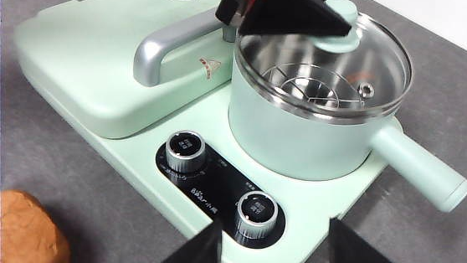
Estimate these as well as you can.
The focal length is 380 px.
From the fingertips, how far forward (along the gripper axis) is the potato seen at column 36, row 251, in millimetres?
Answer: ~125 millimetres
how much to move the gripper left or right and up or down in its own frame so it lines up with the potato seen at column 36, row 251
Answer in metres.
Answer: Left: 0.175 metres; down: 0.104 metres
